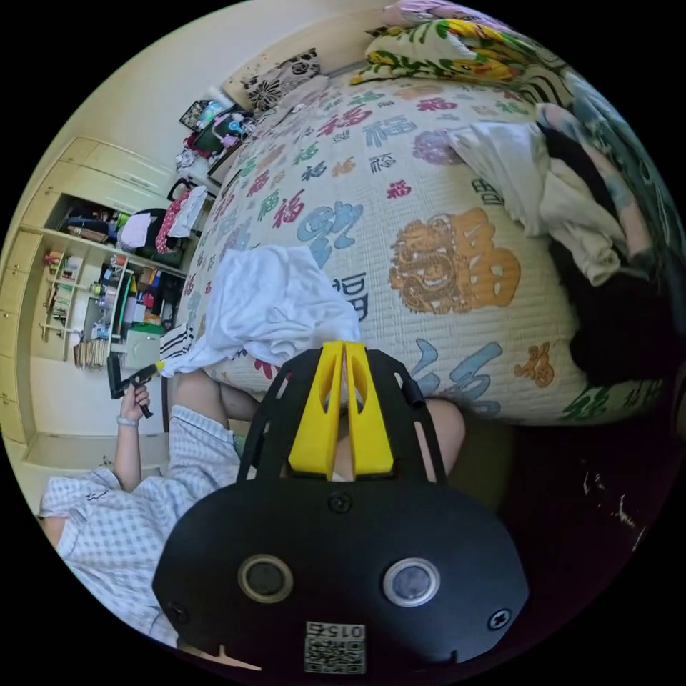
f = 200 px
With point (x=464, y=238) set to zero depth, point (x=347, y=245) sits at 9.4 centimeters.
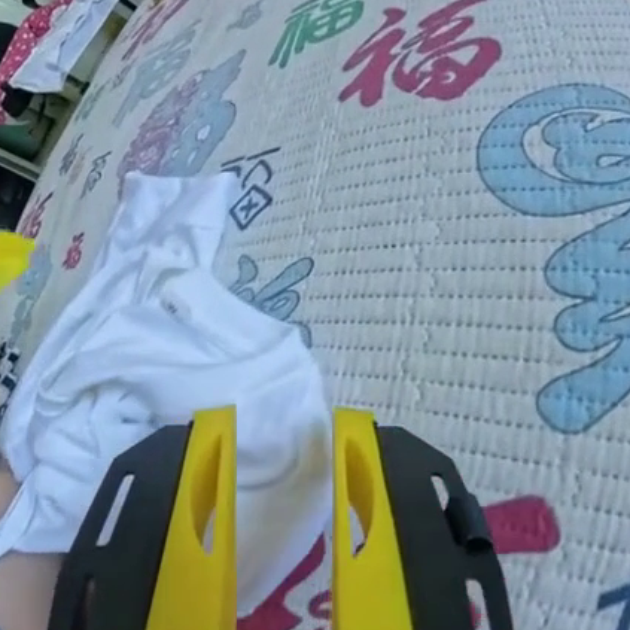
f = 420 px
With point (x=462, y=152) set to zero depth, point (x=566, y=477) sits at -7.2 centimeters.
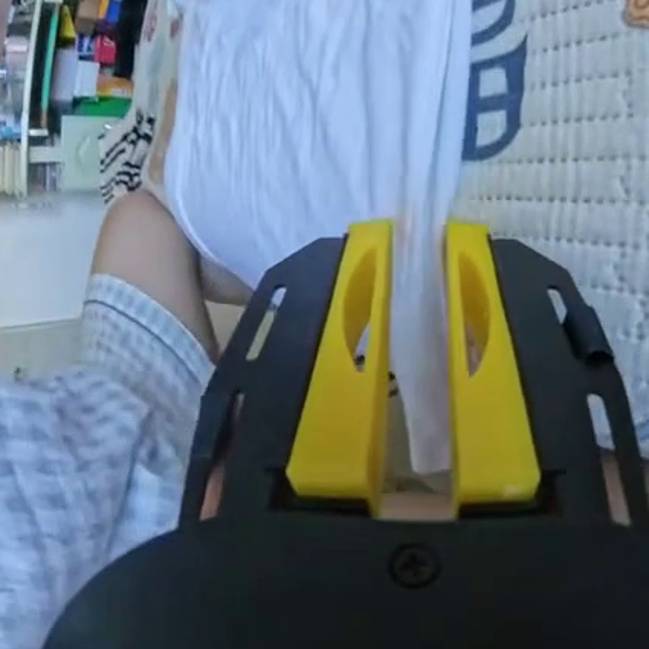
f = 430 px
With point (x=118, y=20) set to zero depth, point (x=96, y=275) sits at -120.4 centimeters.
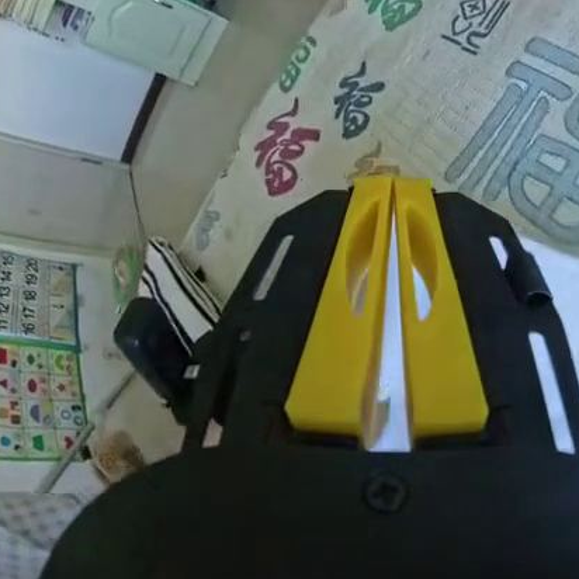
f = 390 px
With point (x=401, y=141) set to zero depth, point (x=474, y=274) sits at -27.0 centimeters.
